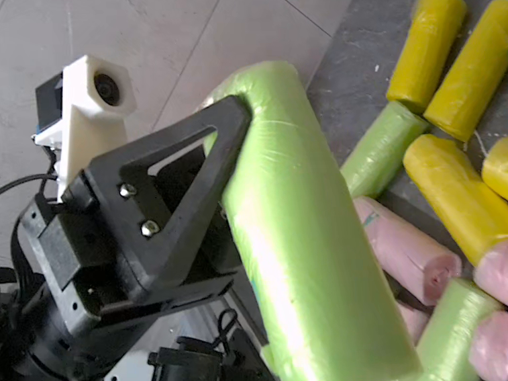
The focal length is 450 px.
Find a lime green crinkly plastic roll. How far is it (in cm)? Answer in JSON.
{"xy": [341, 355], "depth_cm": 14.4}
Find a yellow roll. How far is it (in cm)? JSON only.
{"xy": [467, 89], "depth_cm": 44.9}
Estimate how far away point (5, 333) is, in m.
0.221
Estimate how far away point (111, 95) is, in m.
0.258
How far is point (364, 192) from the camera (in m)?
0.518
